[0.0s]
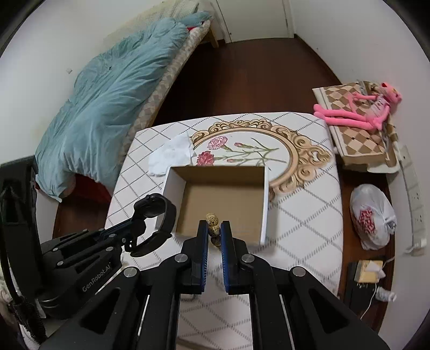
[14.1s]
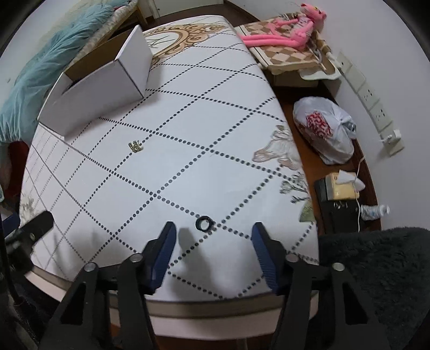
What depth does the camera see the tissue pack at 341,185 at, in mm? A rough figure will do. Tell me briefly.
Depth: 439 mm.

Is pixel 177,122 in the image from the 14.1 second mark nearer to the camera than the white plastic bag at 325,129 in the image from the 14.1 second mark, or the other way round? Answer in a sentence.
It looks like pixel 177,122 in the image from the 14.1 second mark is nearer.

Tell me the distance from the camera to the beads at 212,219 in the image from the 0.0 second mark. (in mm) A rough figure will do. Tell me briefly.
120 mm from the camera.

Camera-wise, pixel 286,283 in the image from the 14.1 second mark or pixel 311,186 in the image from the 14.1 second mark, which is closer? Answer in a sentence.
Pixel 286,283 in the image from the 14.1 second mark is the nearer one.

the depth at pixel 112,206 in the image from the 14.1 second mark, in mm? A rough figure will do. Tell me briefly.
Around 144 mm.

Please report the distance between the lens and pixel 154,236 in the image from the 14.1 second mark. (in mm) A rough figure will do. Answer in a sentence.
That's 132 mm.

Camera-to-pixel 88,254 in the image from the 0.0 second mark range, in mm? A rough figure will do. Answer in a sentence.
I'd estimate 94 mm.

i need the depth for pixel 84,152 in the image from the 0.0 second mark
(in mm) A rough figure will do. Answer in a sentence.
I'd say 378 mm.

